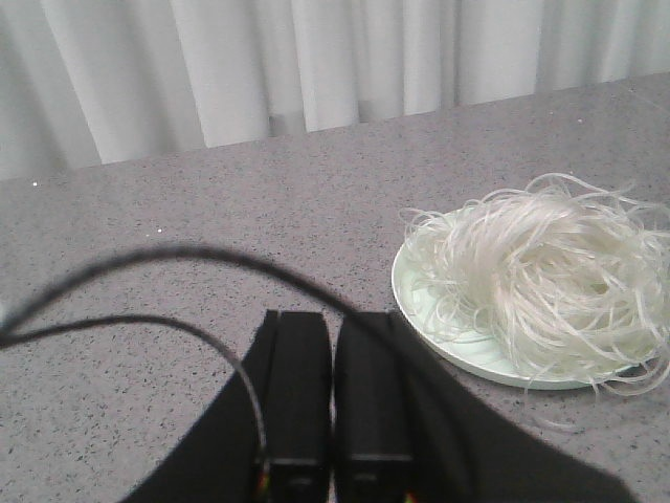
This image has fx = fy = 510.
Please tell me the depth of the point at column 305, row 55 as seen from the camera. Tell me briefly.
Looks like 60.9 centimetres.
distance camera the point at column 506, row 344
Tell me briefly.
31.2 centimetres from the camera.
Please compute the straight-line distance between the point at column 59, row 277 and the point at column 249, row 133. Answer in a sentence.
I get 29.2 centimetres.
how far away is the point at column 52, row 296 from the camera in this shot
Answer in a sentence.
The point at column 52, row 296 sits about 44.1 centimetres away.
